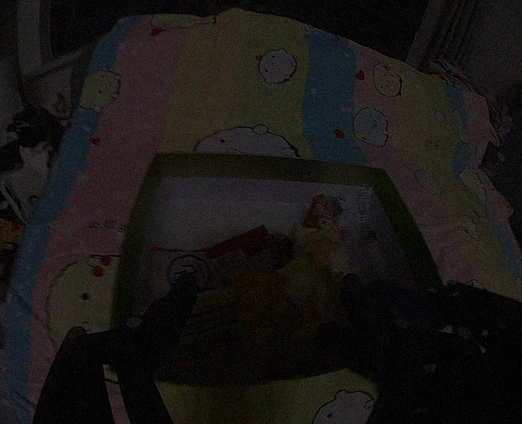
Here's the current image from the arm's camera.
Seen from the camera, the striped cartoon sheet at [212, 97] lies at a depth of 34.5 cm.
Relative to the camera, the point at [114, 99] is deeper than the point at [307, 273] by 14.4 cm.
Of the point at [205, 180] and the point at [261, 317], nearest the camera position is the point at [261, 317].
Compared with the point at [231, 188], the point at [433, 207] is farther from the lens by 7.7 cm.
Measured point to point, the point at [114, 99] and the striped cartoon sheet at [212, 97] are 17.6 cm apart.
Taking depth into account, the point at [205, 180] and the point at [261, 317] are 15.7 cm apart.
